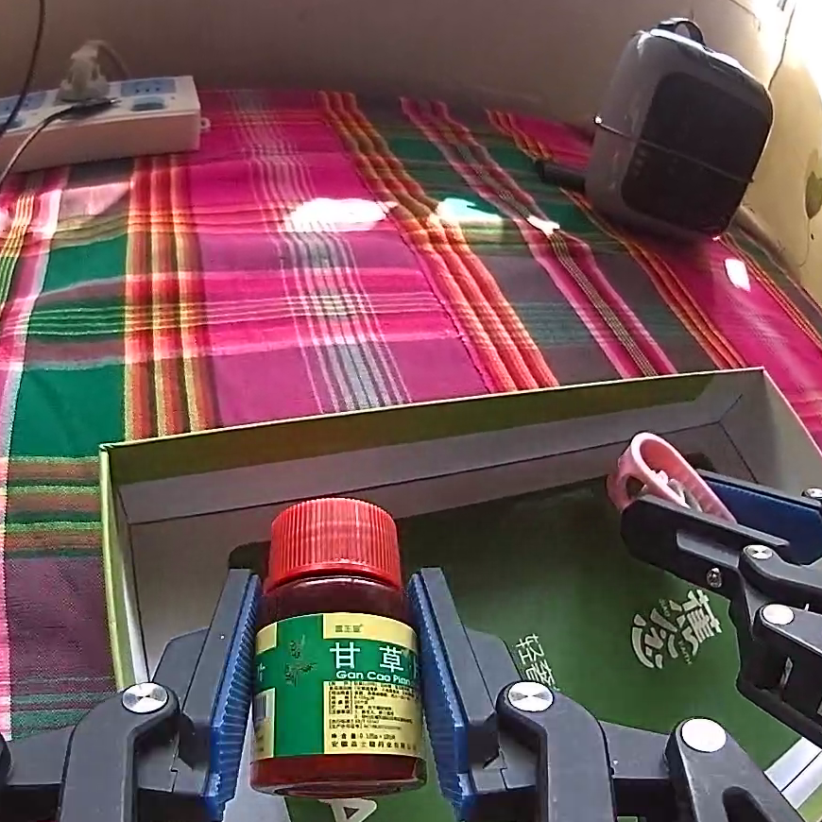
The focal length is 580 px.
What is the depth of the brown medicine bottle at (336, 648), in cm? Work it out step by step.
Real size ≈ 2.7 cm
Edges: (255, 648), (417, 648)
Size in the image = 417 − 255 = 162 px
Depth = focal length × real size ÷ size in the image = 580 × 2.7 ÷ 162 = 9.7 cm
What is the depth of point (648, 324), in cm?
25.5
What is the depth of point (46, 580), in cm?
13.8
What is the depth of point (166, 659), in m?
0.088
